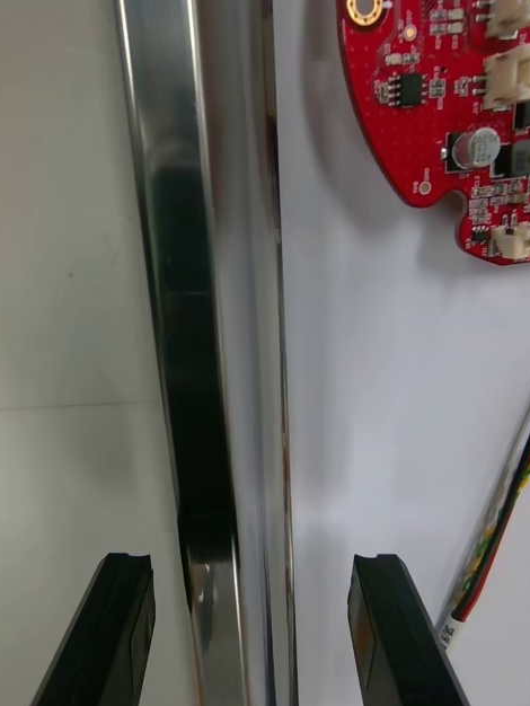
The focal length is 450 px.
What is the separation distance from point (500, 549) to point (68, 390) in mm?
127

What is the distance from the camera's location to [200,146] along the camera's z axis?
64 millimetres

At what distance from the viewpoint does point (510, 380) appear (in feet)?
0.364

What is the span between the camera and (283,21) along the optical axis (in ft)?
0.279

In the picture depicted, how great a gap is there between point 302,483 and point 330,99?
9.0cm

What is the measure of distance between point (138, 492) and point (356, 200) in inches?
3.62

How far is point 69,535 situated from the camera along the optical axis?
0.403 ft

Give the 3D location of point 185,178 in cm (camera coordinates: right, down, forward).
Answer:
(-1.2, -2.6, 6.5)

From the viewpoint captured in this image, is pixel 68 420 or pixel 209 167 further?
pixel 68 420

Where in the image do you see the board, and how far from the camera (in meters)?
(443, 105), 0.078 meters

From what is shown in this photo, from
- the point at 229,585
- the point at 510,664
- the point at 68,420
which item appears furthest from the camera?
the point at 510,664

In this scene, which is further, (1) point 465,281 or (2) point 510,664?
(2) point 510,664

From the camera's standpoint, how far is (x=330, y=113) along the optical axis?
0.090m

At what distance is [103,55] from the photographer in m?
0.086

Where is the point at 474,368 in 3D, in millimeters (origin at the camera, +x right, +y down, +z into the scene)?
(51, 4, 109)

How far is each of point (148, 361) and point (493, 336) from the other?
83 mm

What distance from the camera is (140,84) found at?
0.201 feet

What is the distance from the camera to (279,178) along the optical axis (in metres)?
0.094
